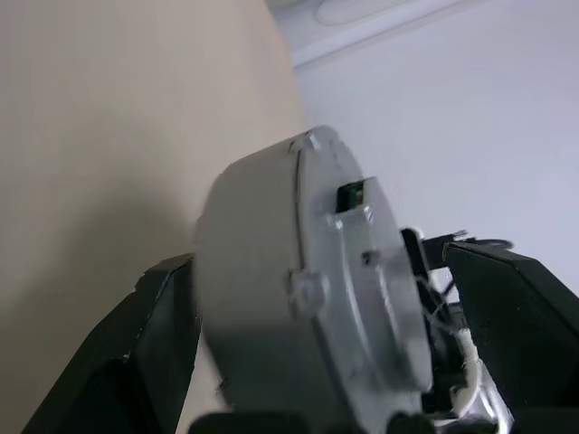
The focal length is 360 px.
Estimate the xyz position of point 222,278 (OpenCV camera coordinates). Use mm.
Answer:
(-13, 11, 68)

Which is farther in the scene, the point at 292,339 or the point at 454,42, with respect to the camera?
the point at 454,42

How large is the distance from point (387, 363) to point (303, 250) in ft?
0.107

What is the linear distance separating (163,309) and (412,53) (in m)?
0.998

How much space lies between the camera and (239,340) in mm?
66

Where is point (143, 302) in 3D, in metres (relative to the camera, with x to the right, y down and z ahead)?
(-0.029, 0.016, 0.070)

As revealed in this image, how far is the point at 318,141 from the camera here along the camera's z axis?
0.292 feet

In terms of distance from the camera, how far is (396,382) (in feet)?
0.255

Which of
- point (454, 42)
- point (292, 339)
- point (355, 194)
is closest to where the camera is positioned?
point (292, 339)

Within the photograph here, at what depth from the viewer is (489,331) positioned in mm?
80

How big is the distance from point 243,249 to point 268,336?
0.017 m

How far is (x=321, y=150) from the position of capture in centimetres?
8.8

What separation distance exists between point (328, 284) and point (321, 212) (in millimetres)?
17

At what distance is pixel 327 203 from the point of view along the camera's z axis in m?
0.078

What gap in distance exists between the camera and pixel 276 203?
71 mm

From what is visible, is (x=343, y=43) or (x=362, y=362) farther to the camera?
(x=343, y=43)

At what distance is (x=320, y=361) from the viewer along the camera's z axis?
0.062 meters

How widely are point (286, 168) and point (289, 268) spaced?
2.4cm

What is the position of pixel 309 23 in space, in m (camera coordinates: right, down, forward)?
(0.055, -0.533, 0.974)

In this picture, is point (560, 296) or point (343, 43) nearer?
point (560, 296)

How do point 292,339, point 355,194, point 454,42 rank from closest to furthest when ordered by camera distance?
point 292,339 < point 355,194 < point 454,42

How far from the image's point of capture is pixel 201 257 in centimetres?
7.2

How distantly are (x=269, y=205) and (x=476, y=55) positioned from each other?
0.982 m
